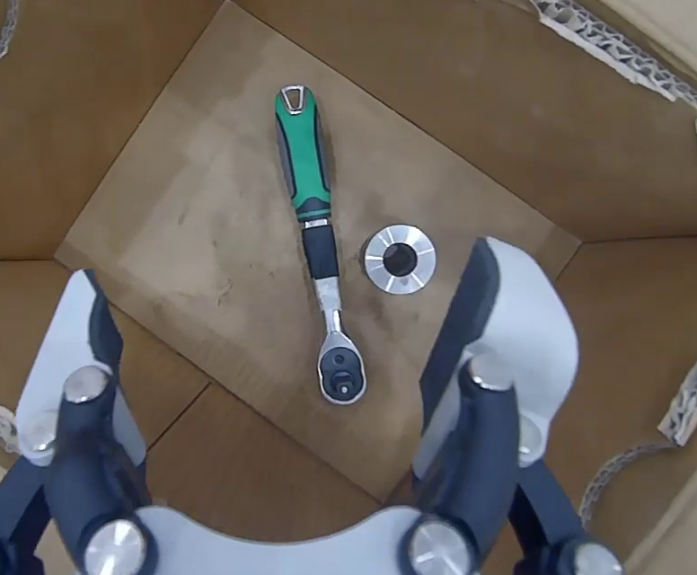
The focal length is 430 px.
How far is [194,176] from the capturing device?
0.928ft

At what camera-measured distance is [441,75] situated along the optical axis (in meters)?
0.208

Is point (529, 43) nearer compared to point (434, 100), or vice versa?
point (529, 43)

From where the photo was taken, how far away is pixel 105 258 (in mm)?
285

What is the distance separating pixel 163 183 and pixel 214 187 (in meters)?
0.036

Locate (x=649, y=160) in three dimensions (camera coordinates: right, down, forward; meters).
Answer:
(0.119, -0.049, 0.177)

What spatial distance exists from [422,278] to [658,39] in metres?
0.147

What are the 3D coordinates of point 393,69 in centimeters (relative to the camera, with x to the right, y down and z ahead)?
(2.5, -11.7, 23.0)

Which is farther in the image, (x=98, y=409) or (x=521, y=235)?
(x=521, y=235)

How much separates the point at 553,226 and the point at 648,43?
0.166 m

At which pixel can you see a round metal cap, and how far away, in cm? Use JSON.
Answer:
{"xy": [400, 260], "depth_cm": 25.3}

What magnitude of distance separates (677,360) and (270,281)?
215mm

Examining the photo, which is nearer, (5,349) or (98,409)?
(98,409)

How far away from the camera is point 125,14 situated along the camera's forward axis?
200 millimetres

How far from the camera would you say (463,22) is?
162 millimetres

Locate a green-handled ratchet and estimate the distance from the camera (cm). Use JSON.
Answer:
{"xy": [311, 214], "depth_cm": 27.0}

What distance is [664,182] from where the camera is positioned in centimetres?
18.5

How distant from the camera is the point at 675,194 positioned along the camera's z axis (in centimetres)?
18.7

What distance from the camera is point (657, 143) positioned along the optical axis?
165mm
